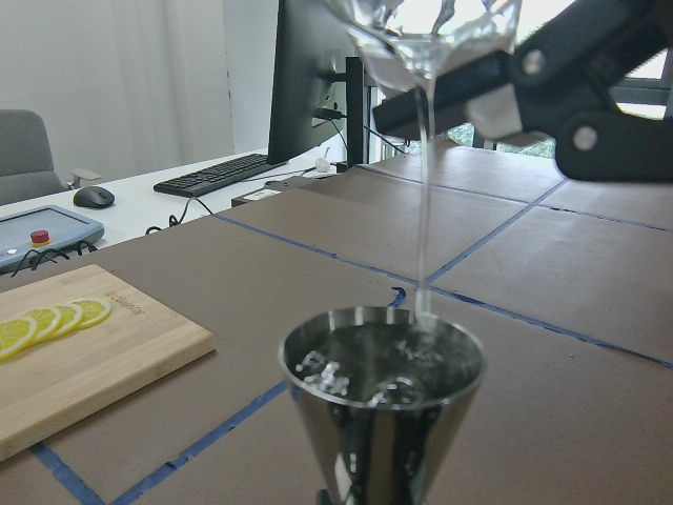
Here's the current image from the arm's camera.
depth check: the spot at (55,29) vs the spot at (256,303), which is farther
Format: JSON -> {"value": "spot at (55,29)"}
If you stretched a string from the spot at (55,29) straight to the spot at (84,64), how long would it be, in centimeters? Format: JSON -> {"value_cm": 19.0}
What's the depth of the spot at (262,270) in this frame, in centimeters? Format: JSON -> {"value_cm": 62.0}
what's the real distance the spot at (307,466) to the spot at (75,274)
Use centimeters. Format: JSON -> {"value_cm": 38.7}
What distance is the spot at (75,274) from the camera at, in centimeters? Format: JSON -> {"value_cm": 56.8}
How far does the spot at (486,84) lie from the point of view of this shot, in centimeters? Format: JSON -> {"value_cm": 11.2}
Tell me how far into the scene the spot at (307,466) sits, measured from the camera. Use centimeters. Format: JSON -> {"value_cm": 33.6}
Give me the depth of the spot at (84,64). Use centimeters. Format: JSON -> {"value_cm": 240.5}
